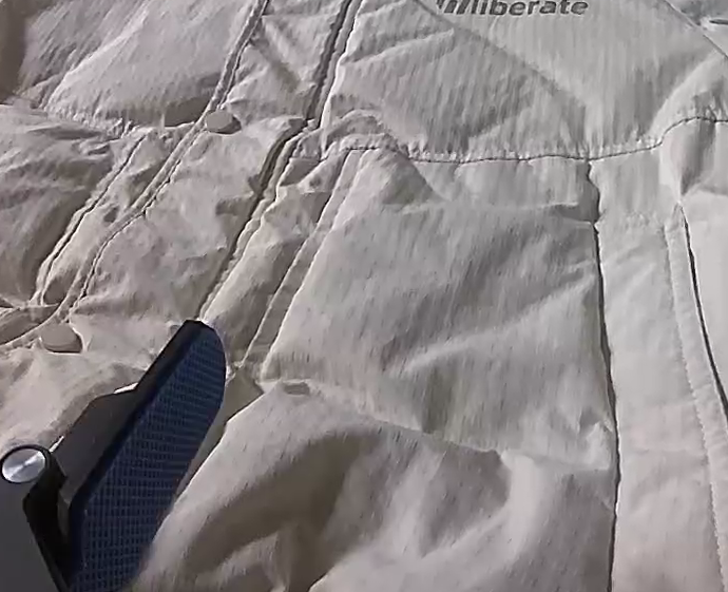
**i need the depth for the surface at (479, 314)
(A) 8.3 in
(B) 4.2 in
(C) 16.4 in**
A

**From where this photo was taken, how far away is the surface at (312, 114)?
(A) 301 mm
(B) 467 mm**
A

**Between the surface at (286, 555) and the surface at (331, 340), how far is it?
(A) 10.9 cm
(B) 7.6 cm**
B

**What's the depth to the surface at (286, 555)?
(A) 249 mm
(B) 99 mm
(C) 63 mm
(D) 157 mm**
D

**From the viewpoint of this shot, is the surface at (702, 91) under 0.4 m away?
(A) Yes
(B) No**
A

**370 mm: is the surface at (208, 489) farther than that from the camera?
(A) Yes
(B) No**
B

